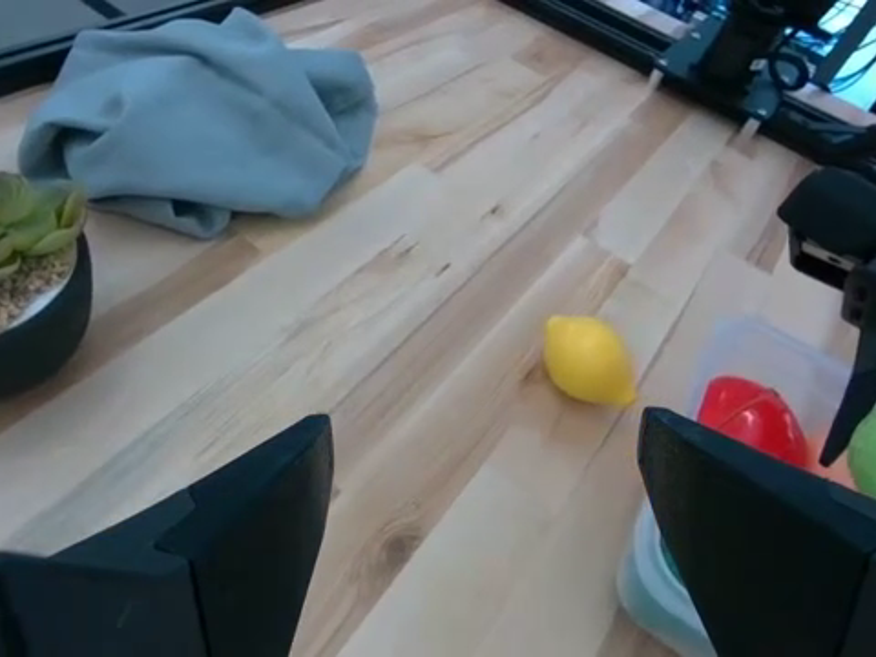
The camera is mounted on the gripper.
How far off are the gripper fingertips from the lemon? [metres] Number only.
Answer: 0.218
